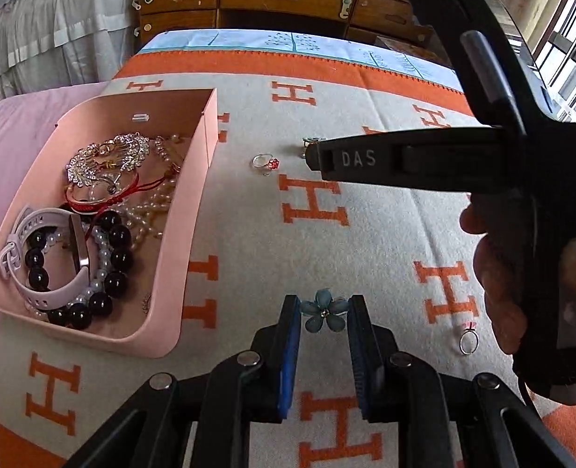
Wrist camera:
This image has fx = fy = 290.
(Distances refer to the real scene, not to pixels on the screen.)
As the crow flies, the spot at column 446, row 298 to the spot at column 330, row 150 is 131 mm.
Measured from the camera, the spot at column 440, row 21 is 66 mm away.
The spot at column 330, row 150 and the spot at column 155, row 409 differ in depth, and the closer of them is the spot at column 155, row 409.
In this photo, of the spot at column 446, row 298 and the spot at column 201, row 71, the more distant one is the spot at column 201, row 71.
Looking through the camera, the spot at column 140, row 331 is about 97 mm away.
The spot at column 228, row 1 appears at a camera distance of 781 mm.
